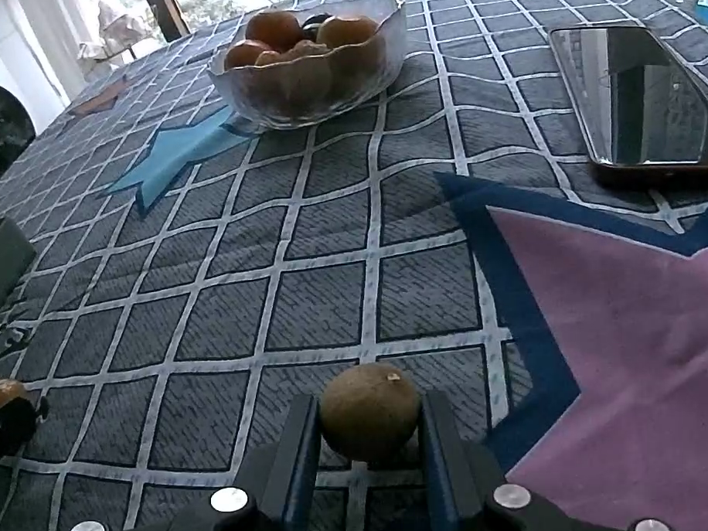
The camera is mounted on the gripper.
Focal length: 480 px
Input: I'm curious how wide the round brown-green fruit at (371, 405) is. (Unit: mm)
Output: I'd say 23 mm.
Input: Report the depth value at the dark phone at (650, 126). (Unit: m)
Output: Maybe 0.174 m.
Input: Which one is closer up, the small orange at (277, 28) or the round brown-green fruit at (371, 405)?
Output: The round brown-green fruit, I think.
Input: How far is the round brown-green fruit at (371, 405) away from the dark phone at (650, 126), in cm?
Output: About 17.3 cm.
